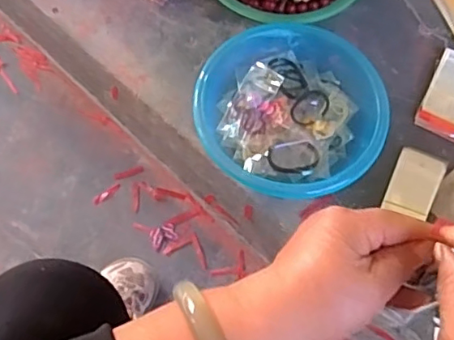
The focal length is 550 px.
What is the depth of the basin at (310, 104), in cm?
68.7
